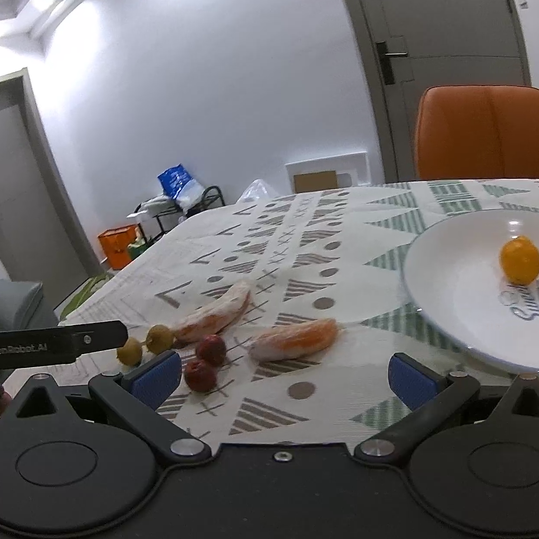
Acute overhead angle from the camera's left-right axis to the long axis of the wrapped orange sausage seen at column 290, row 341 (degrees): 2
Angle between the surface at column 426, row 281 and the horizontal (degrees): 45
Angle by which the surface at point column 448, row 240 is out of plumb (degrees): 50
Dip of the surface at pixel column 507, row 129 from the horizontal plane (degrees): 72
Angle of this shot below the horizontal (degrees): 29
